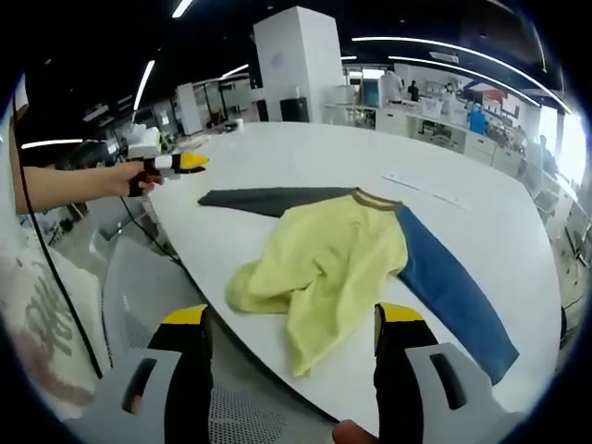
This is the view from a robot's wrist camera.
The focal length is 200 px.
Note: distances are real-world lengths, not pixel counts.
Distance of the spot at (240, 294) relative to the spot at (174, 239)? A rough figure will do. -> 30 cm.
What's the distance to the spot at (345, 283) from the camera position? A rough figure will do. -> 28 cm.
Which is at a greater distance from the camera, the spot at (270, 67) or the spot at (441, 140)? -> The spot at (441, 140).
